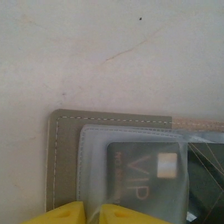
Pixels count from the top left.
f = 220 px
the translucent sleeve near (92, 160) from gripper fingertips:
2.4 centimeters
